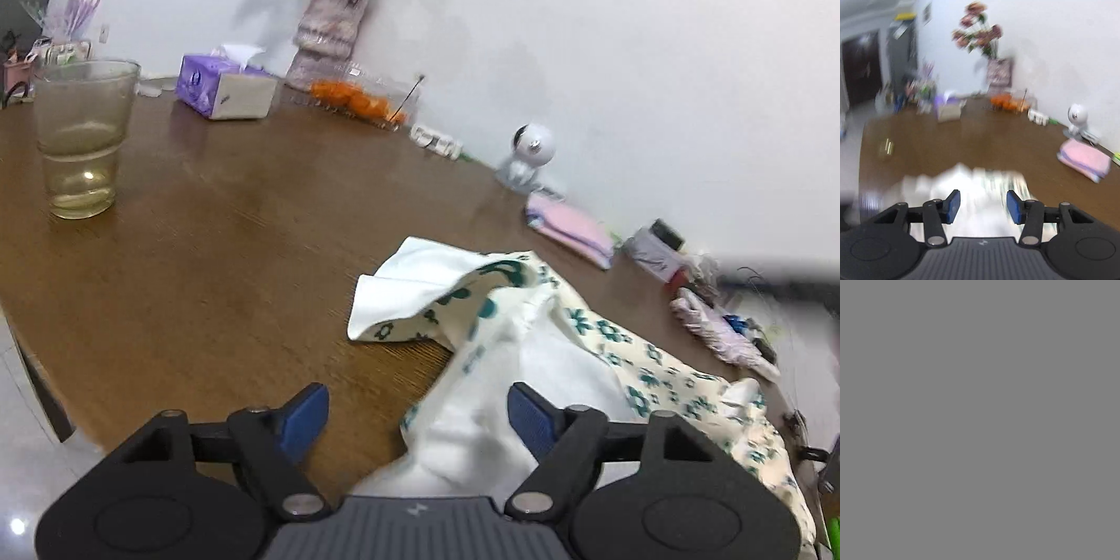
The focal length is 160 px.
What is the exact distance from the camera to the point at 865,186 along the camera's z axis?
0.32 m

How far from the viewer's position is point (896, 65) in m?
2.52

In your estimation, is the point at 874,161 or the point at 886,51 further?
the point at 886,51

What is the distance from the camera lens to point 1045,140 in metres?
0.49

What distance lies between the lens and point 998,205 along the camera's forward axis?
0.28 metres

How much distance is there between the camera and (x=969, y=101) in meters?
0.80

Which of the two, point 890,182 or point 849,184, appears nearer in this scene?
point 890,182

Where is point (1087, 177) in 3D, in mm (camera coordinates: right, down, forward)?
(280, 90, 340)

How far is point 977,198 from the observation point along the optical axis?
299 mm

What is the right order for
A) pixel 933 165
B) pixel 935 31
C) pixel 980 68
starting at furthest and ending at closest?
pixel 935 31 → pixel 980 68 → pixel 933 165

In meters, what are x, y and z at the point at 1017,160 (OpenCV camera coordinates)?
(0.096, 0.052, 0.402)

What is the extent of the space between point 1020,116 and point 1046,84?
0.766 ft

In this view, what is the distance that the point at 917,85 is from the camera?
6.463 feet

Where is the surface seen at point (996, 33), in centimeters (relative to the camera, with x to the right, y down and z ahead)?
(7.6, -52.9, 66.2)

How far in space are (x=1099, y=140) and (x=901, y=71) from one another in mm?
3175

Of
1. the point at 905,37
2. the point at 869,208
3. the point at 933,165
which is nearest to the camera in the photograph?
the point at 869,208

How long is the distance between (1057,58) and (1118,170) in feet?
1.74

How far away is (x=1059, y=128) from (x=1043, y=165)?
263 millimetres

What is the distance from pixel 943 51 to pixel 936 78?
46.9cm

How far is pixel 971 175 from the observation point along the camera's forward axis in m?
0.36

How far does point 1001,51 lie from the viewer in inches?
34.58

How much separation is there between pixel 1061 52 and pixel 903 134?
2.403 ft
